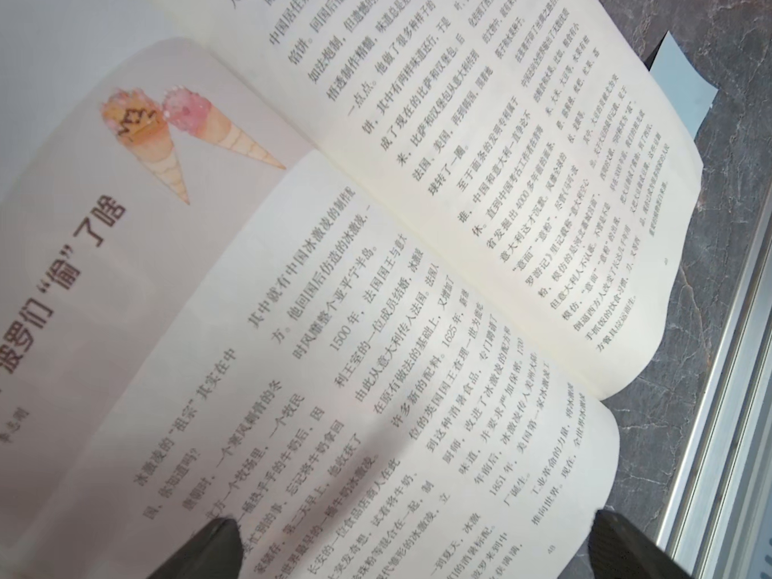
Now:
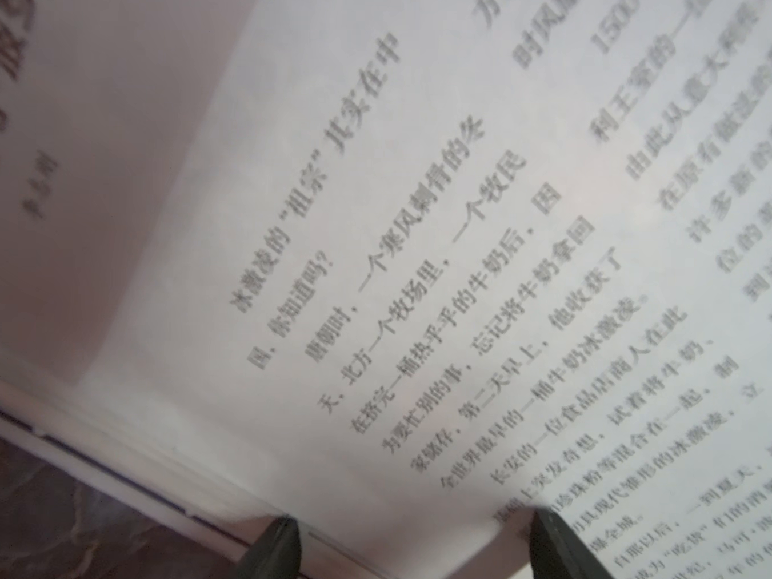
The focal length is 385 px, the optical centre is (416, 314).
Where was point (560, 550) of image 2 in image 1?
on the gripper
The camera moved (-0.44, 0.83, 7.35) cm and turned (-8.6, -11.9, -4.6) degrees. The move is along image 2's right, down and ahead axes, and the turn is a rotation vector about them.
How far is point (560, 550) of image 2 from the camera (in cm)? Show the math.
Same point in image 1: it moves with the camera, so can't triangulate
Depth by eye ≈ 7.8 cm
